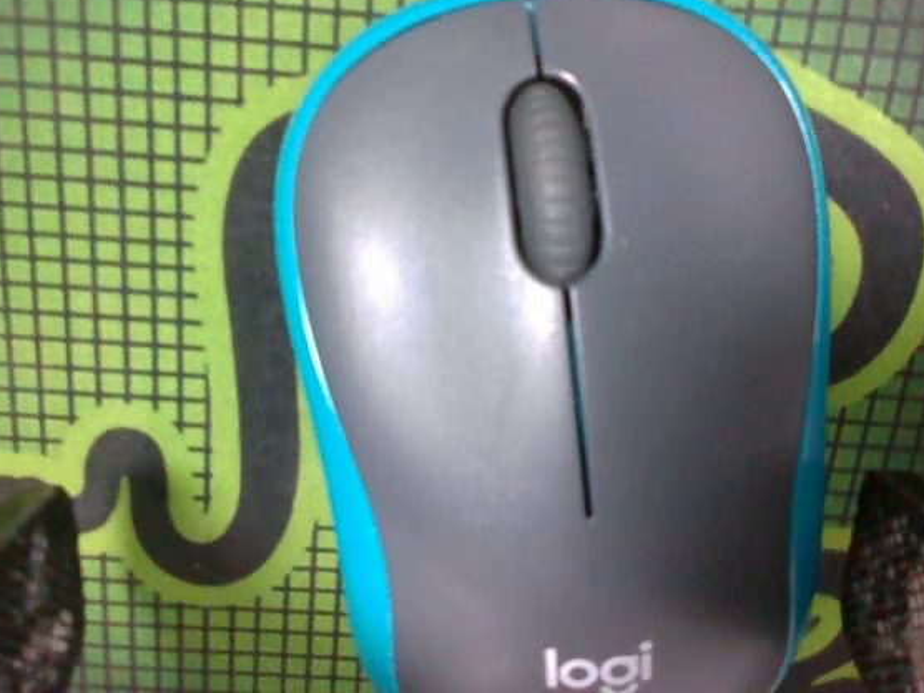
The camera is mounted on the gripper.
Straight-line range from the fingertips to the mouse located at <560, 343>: 3.5 cm.
